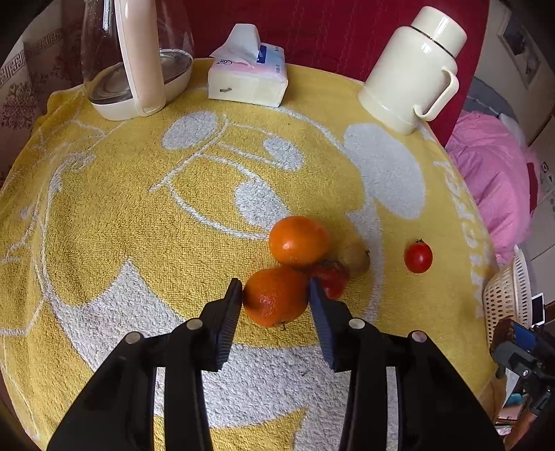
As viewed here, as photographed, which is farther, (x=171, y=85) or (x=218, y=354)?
(x=171, y=85)

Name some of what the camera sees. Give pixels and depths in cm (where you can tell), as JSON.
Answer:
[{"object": "orange", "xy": [273, 305], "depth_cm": 11.0}, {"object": "yellow towel", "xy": [138, 208], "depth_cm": 14.6}, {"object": "cream thermos jug", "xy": [413, 69], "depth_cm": 19.7}, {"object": "red tomato", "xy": [333, 279], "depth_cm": 13.8}, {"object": "brown kiwi-like fruit", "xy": [356, 258], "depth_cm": 14.9}, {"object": "glass kettle", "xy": [135, 59]}]

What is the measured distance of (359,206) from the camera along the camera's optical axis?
0.648 feet

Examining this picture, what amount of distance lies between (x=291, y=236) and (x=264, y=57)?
23.7cm

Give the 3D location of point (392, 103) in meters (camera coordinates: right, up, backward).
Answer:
(0.189, 0.202, -0.262)

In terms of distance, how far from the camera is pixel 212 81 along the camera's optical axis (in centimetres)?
19.8

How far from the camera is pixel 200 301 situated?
0.134 metres

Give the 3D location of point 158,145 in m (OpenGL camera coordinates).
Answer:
(-0.114, 0.082, -0.175)

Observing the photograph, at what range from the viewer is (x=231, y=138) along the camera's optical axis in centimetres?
19.5

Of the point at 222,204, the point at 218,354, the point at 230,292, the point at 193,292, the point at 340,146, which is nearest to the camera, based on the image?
the point at 218,354

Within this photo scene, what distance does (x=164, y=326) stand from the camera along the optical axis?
12.0cm

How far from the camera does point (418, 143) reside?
0.990ft

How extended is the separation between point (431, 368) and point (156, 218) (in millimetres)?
187

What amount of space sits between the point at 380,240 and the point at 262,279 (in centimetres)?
13.1

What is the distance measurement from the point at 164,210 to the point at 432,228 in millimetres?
293

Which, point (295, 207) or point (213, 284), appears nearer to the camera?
point (213, 284)

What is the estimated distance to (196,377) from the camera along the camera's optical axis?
0.053m

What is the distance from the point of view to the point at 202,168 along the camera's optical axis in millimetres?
173
